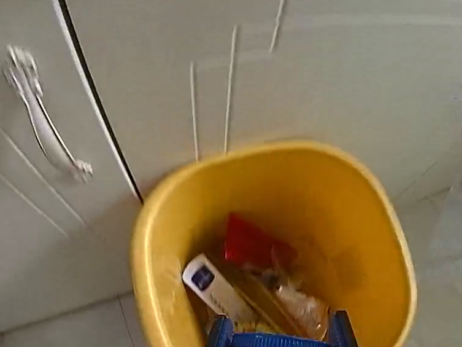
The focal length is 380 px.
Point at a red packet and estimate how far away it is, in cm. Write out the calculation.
Location: (251, 246)
Endpoints: (245, 266), (264, 231)
Apparent size = √((264 - 245)² + (266 - 231)²) = 40 px
Physical size ≈ 4.7 cm
Distance = focal length × physical size / apparent size = 380 × 4.7 / 40 = 44.6 cm
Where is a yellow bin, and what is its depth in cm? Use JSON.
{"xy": [302, 191], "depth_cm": 39.6}
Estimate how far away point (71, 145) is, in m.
0.21
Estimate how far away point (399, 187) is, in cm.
63.5
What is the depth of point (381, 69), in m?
0.26
